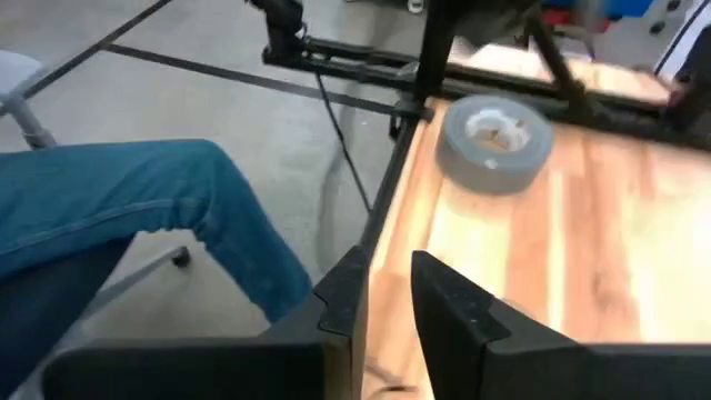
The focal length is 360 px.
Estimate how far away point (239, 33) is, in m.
2.079
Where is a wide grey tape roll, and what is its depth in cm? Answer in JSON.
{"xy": [500, 122], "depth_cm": 47.5}
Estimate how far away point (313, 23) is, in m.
2.140
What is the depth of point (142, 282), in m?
1.165
